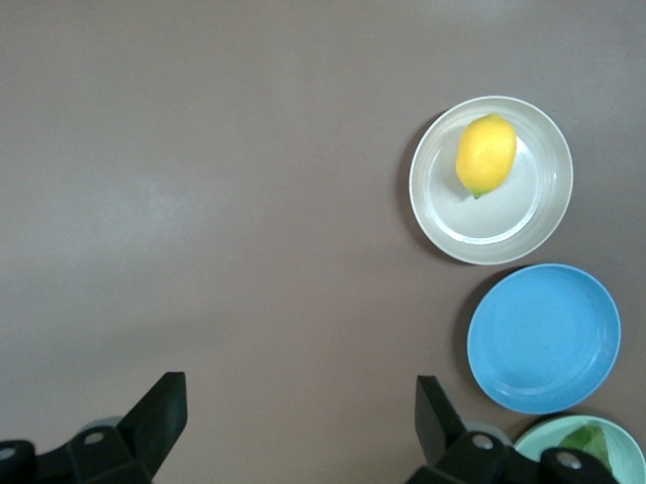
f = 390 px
**Question:** depth from camera for the point at (x=42, y=188)
I need it in m. Format: JSON
**Answer:** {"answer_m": 0.469}

**Question:** Which one is farther, camera-wise: the point at (x=379, y=59) or the point at (x=28, y=462)? Format: JSON
**Answer:** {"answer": "point at (x=379, y=59)"}

**Question:** Is the lemon at pixel (x=485, y=153) less than 0.3m away from where the picture was taken? Format: JSON
**Answer:** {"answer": false}

**Question:** How far is the point at (x=380, y=235) from where the picture was taken, in m? Format: JSON
**Answer:** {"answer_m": 0.489}

**Question:** The lemon at pixel (x=485, y=153) to the point at (x=379, y=59), how far, in m? Format: JSON
**Answer:** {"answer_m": 0.169}

**Question:** From the camera, how far is the point at (x=630, y=406), in m? Format: JSON
**Answer:** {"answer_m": 0.526}

